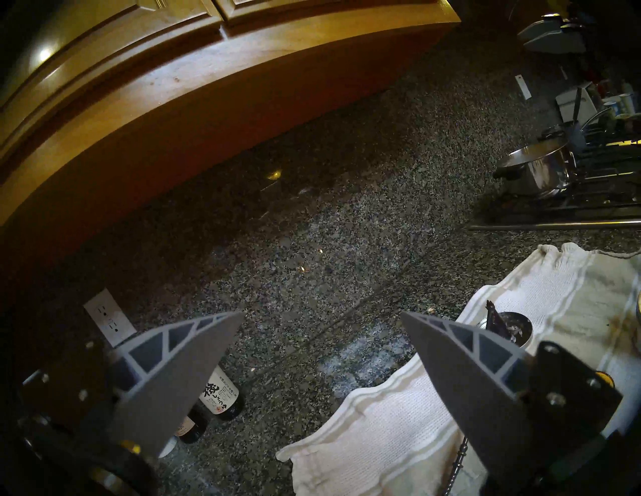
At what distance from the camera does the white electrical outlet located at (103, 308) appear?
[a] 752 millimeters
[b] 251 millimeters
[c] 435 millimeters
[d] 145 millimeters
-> c
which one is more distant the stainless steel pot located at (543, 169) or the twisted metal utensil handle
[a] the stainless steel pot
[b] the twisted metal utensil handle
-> a
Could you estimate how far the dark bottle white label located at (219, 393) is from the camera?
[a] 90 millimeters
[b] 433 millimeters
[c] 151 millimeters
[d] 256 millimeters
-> b
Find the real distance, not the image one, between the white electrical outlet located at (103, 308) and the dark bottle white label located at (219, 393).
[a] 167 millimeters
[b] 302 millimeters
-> b
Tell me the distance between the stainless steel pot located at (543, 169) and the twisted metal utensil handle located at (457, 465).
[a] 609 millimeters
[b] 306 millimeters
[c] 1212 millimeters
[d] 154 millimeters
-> a
